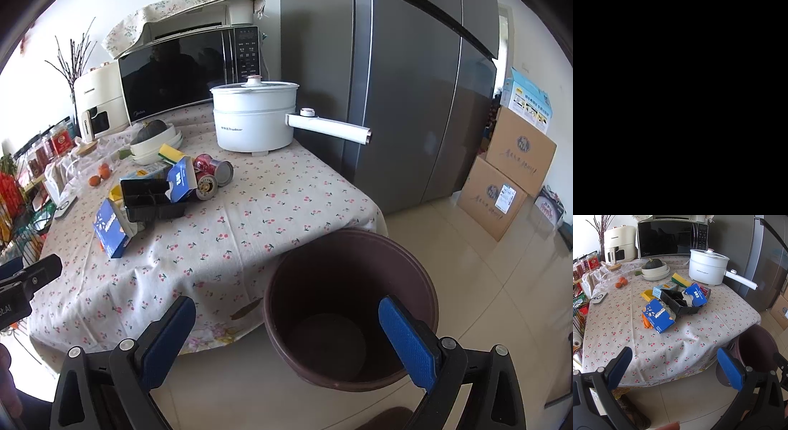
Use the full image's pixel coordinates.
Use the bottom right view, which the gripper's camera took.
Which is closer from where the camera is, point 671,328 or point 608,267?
point 671,328

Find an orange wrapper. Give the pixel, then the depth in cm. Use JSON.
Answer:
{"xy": [647, 322], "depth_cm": 30.7}

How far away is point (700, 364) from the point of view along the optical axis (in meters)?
0.350

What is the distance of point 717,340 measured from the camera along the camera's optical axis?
0.281 meters

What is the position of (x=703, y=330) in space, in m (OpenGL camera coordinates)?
(0.071, -0.025, -0.302)

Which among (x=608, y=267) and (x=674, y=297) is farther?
(x=608, y=267)

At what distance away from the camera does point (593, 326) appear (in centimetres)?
28.8

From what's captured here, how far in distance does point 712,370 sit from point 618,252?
37.62 inches

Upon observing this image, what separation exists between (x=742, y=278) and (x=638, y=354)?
595 mm

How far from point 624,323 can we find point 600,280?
50.4 cm

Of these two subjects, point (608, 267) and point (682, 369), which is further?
point (608, 267)

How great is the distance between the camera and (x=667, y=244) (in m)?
0.488

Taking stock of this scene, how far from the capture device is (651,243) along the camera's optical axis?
1.472 feet

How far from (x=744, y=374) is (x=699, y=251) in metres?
0.641

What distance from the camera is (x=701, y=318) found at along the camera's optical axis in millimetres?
339

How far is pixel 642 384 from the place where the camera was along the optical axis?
0.845 feet

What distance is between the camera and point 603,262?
0.496 meters

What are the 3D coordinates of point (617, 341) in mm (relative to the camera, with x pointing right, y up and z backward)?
(-195, -60, -267)
